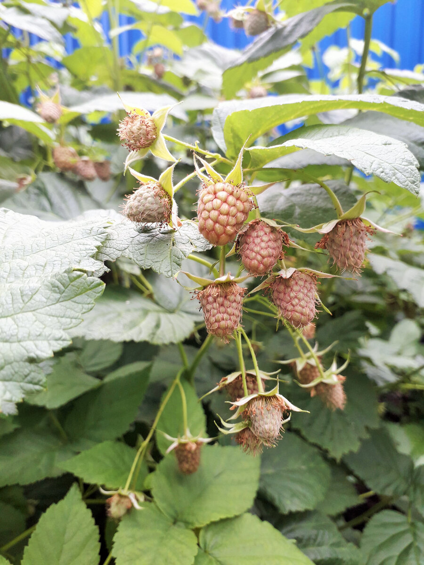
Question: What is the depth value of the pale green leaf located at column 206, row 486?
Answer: approx. 0.201 m

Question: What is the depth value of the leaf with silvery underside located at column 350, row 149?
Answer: approx. 0.146 m

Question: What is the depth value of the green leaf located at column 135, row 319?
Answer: approx. 0.193 m

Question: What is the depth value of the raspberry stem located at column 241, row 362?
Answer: approx. 0.167 m

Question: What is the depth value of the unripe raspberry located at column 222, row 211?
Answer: approx. 0.141 m

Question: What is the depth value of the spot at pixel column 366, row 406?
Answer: approx. 0.257 m

